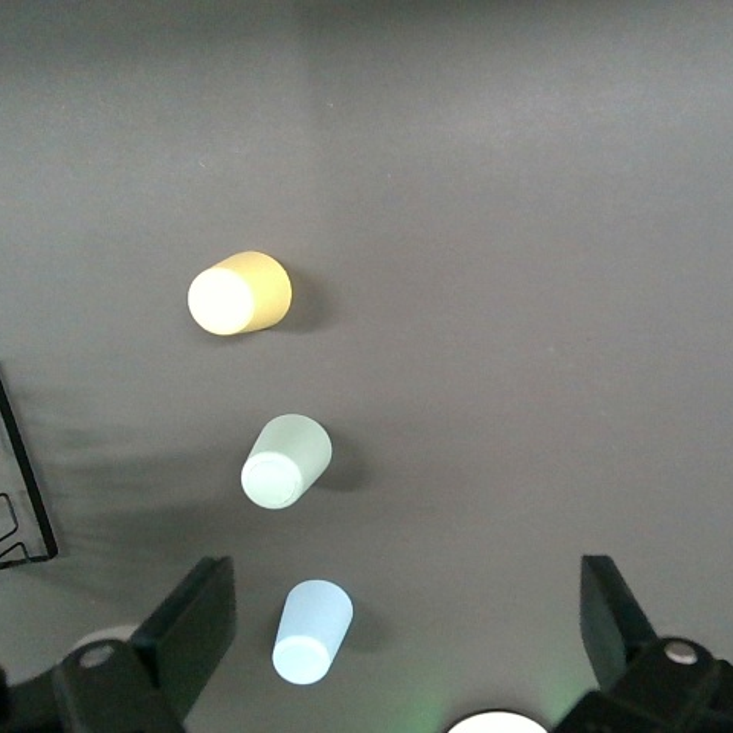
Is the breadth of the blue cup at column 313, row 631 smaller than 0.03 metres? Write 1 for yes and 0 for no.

0

